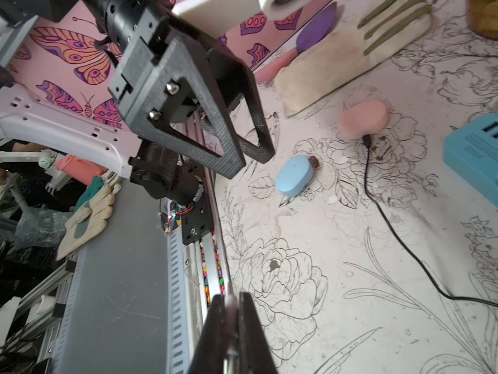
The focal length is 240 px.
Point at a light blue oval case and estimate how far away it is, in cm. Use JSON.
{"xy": [296, 174], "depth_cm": 33.6}
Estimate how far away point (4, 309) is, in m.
0.744
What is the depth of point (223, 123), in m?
0.139
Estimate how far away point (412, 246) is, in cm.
23.9
